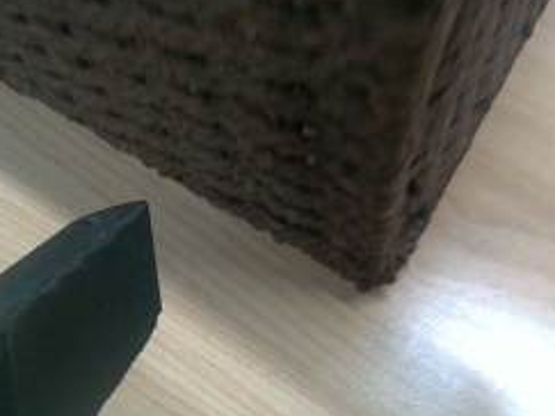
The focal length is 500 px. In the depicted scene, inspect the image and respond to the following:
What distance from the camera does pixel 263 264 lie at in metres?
0.17

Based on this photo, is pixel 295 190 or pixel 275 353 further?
pixel 275 353

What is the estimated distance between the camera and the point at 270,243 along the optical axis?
176 mm

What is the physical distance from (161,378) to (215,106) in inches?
3.58

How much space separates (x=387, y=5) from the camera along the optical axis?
0.192 ft

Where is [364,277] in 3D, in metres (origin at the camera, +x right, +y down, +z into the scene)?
(0.026, 0.021, 0.149)

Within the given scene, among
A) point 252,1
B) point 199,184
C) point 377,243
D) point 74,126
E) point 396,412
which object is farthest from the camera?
point 74,126

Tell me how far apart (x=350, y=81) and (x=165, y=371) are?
0.12m

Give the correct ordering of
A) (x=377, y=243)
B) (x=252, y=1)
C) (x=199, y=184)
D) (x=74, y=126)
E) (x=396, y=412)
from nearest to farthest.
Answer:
(x=252, y=1) < (x=377, y=243) < (x=396, y=412) < (x=199, y=184) < (x=74, y=126)

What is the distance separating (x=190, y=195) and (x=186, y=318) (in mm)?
46

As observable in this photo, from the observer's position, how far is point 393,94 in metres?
0.07

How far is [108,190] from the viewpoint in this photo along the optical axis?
0.20m

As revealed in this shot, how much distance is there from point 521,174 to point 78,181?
0.17 meters

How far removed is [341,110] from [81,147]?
0.495 ft

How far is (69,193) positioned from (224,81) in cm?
11.7

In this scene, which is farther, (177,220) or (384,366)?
(177,220)

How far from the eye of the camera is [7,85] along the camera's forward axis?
227 mm

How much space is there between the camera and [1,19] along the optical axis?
15.8cm

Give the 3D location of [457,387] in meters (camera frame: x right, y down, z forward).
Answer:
(0.055, 0.055, 0.146)

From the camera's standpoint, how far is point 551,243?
0.16m

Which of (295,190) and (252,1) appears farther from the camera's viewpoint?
(295,190)

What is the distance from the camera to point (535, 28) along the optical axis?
0.20 m

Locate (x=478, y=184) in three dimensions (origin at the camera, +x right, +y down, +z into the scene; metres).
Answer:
(0.074, -0.009, 0.174)
